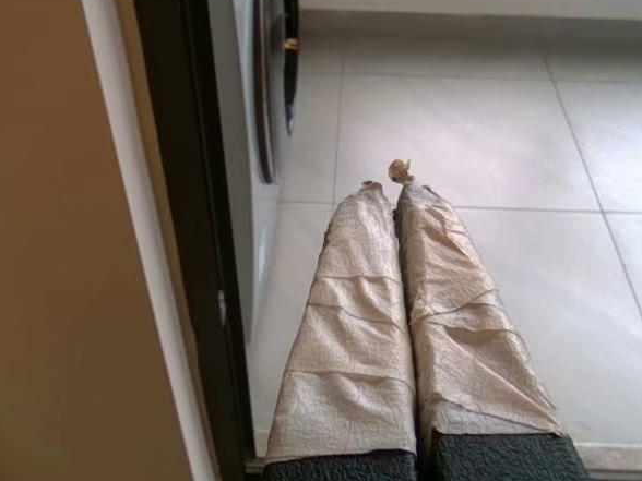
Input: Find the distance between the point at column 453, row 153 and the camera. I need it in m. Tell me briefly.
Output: The distance from the camera to the point at column 453, row 153 is 1.700 m.
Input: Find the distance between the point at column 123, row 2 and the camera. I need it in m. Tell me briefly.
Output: The distance from the camera to the point at column 123, row 2 is 0.496 m.
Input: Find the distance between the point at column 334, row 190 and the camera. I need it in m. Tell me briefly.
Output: The distance from the camera to the point at column 334, row 190 is 1.624 m.
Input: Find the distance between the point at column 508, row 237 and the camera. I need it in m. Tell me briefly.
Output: The distance from the camera to the point at column 508, row 237 is 1.484 m.
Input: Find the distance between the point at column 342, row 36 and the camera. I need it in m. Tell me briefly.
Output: The distance from the camera to the point at column 342, row 36 is 2.098 m.
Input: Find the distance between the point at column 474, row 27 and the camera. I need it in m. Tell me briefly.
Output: The distance from the camera to the point at column 474, row 27 is 2.086 m.
